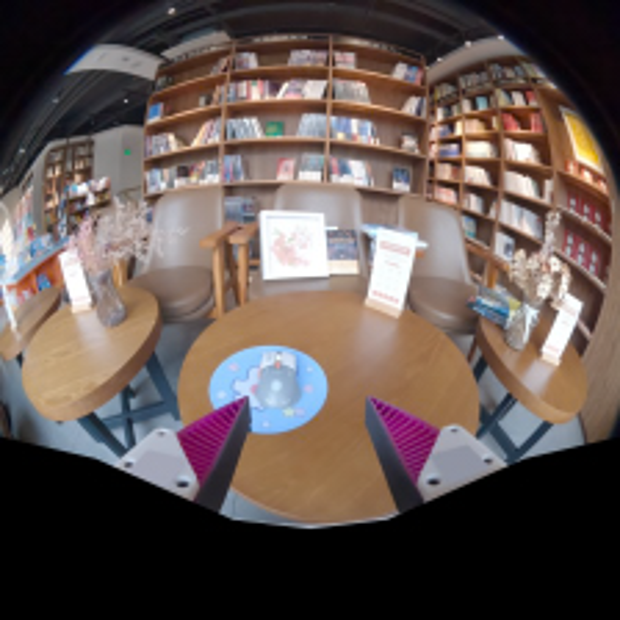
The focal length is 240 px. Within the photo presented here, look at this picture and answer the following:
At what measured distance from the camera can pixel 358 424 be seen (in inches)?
13.32

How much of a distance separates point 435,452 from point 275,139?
2092 mm

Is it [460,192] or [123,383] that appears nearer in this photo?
[123,383]

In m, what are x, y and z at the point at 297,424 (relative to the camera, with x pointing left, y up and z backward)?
(0.019, -0.173, -0.332)

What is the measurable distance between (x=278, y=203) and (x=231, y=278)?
487 mm

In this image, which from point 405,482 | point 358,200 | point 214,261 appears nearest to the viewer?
point 405,482

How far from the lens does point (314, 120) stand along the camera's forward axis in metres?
1.488

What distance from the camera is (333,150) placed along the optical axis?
5.929ft

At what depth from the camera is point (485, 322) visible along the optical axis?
614 millimetres

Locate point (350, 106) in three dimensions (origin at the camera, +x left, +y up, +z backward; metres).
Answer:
(-0.327, 1.652, -1.426)

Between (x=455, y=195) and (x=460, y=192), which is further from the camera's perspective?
(x=455, y=195)

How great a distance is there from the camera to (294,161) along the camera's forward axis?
1.890m

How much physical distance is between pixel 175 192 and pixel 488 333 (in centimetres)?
153.0

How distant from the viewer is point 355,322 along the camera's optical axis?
586 mm

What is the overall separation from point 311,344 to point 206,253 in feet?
2.940

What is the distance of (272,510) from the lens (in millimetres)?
214

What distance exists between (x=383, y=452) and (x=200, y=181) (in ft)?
7.609

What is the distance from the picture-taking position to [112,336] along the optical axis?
0.444 meters

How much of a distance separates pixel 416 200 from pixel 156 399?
1617 mm

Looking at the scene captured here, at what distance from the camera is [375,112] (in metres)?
1.480

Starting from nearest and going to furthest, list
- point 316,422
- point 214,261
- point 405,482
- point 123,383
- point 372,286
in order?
point 405,482 < point 316,422 < point 123,383 < point 372,286 < point 214,261

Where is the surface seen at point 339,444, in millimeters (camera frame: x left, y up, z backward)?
(-41, -194, -307)

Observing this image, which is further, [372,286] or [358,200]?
[358,200]
